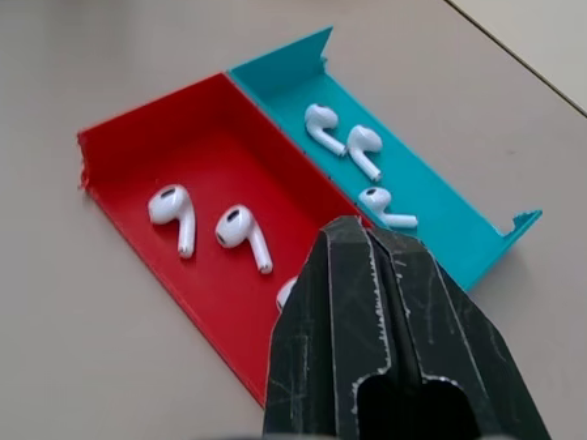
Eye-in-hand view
**Question:** depth from camera for the surface at column 128, row 3
I need it in cm.
**Answer:** About 30.0 cm

**Question:** Need the closer of the surface at column 459, row 213 and the surface at column 42, row 295 to the camera.
**Answer:** The surface at column 42, row 295

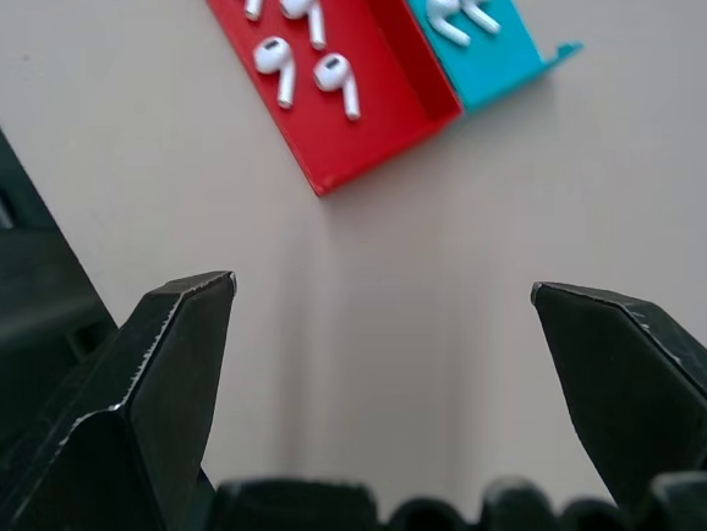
**Question:** depth from camera for the surface at column 363, row 93
I need it in cm.
**Answer:** About 23.0 cm

**Question:** Need the closer of the surface at column 207, row 419 and the surface at column 318, row 302 to the camera.
**Answer:** The surface at column 207, row 419

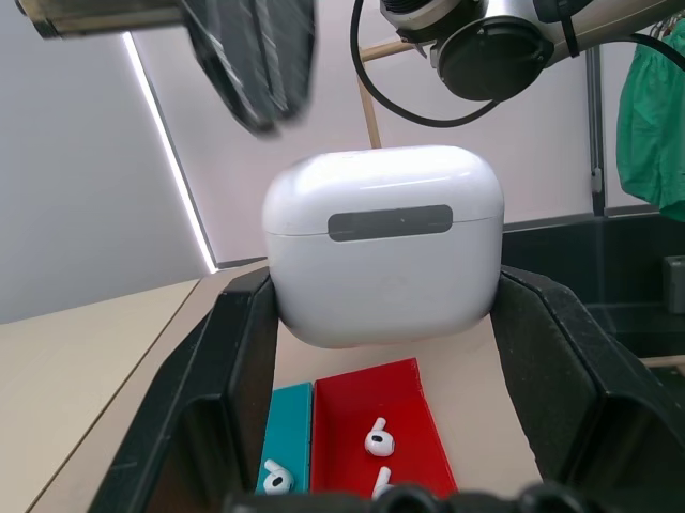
**Question:** depth from camera for the surface at column 653, row 125
I need it in cm.
**Answer:** About 71.8 cm

**Question:** Need the closer of the surface at column 457, row 477 and the surface at column 236, row 325 to the camera.
**Answer:** The surface at column 236, row 325

